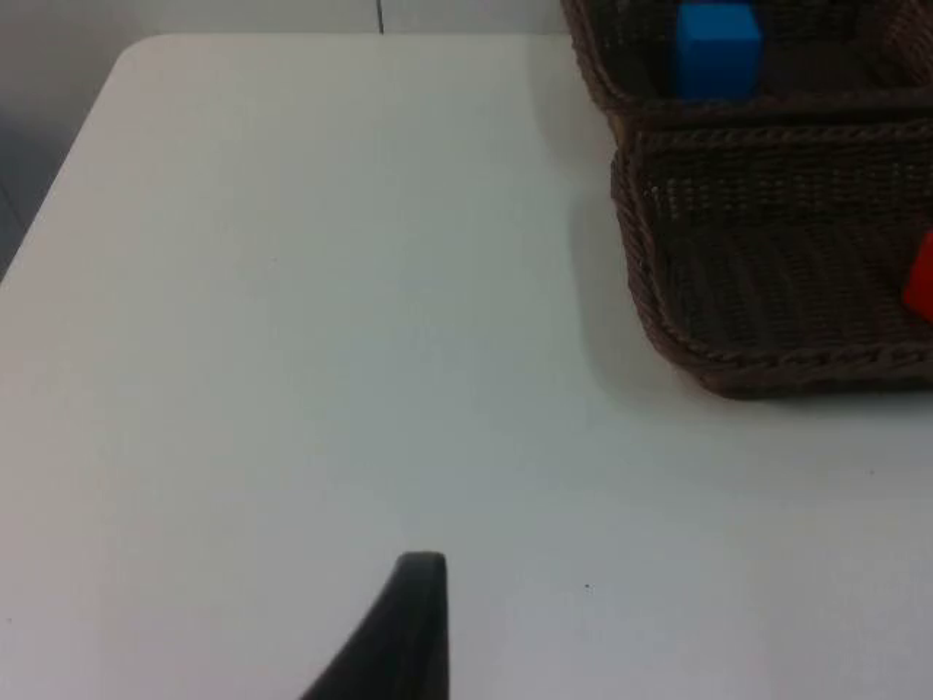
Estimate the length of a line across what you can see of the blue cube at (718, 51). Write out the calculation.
True size ≈ 5.6 cm
Opposite edges: (677, 51), (761, 51)
Size in pixels = 761 − 677 = 84 px
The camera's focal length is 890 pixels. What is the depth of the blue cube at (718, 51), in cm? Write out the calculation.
Distance = focal length × true size ÷ size in pixels = 890 × 5.6 ÷ 84 = 59.3 cm
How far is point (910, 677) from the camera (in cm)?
39.7
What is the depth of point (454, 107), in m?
0.689
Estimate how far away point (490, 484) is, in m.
0.466
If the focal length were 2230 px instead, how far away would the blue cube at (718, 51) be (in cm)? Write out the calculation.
Distance = focal length × true size ÷ size in pixels = 2230 × 5.6 ÷ 84 = 148.7 cm
